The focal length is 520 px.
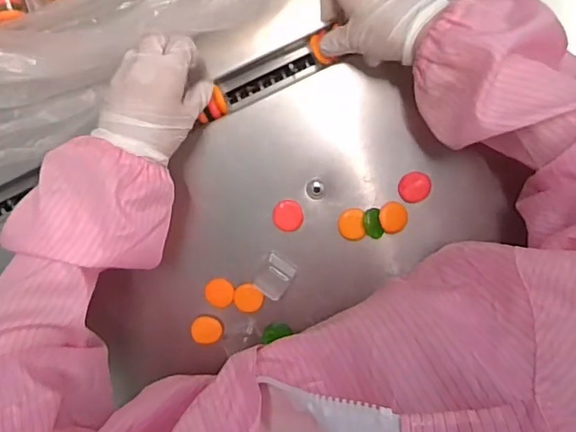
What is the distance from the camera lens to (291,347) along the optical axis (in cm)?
36.4

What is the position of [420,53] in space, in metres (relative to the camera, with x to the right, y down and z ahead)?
(0.095, -0.117, 0.372)

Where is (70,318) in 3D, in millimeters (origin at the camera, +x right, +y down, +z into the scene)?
(-161, 76, 384)

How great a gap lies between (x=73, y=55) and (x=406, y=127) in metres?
0.311

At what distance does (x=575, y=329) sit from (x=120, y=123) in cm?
33.4

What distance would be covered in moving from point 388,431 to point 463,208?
1.000 feet

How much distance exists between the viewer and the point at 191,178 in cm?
49.6

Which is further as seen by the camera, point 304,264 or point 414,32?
point 304,264

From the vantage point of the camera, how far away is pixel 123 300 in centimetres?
51.3

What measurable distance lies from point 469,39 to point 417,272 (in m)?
0.187

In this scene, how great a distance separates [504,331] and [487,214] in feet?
0.643

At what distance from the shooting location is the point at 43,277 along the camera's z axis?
0.377 m

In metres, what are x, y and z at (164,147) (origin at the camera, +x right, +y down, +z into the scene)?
(-0.099, -0.055, 0.416)

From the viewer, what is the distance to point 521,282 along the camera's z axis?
0.316 m

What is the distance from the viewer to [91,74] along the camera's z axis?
48.3cm

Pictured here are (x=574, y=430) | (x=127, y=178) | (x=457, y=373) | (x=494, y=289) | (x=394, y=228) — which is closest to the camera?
(x=574, y=430)

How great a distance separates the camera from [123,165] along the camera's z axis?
0.385 metres

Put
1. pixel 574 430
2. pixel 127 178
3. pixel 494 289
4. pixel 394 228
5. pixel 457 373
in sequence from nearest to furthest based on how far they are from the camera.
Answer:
pixel 574 430, pixel 457 373, pixel 494 289, pixel 127 178, pixel 394 228

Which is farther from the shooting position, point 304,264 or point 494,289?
point 304,264

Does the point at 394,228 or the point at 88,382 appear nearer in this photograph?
the point at 88,382

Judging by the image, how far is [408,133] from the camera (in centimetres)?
48.8

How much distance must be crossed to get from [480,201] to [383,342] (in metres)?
0.230

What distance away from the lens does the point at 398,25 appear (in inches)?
14.82
